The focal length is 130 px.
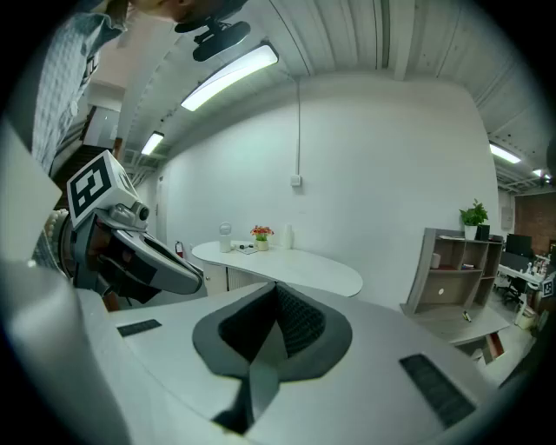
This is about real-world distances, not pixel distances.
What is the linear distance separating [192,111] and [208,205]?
1571 millimetres

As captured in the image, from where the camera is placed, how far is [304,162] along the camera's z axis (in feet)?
3.42

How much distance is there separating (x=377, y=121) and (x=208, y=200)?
203.4 centimetres

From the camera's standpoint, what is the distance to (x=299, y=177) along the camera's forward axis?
1.03 m

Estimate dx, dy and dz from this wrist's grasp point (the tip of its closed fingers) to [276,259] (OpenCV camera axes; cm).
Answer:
(-0.5, 19.8, 73.6)

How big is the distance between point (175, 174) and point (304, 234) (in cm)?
290.7

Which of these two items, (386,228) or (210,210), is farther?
(210,210)

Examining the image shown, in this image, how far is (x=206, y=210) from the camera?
1687mm

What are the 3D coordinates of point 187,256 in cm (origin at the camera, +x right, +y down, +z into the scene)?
(-162.4, 63.6, 203.5)

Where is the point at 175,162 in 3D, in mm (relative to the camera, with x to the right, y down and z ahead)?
(-2282, -1305, 2329)

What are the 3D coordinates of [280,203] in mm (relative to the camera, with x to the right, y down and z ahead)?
(15, -153, 1156)

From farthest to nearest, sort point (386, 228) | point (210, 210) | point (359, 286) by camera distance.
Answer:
point (210, 210) → point (386, 228) → point (359, 286)

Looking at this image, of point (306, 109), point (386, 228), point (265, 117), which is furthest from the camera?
point (265, 117)

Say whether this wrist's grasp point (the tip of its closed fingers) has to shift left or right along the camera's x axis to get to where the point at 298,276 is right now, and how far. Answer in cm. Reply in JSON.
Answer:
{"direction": "right", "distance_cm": 10.4}

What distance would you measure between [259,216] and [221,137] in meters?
1.27

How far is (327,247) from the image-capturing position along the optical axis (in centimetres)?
96.7

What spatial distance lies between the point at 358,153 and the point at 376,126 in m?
0.29

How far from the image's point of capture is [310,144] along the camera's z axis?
101.2 cm

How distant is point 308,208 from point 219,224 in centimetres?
111.2

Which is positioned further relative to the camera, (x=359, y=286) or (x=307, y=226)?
(x=307, y=226)

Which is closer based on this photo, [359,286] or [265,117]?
[359,286]

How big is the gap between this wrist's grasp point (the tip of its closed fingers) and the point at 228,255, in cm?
84.0

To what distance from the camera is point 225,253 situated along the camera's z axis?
88.3cm

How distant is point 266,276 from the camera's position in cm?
61.2

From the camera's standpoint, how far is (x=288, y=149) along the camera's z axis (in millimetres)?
1106

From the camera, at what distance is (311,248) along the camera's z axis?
1.03 metres

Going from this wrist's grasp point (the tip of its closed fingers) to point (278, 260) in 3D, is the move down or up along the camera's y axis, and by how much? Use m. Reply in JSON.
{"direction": "down", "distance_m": 0.198}
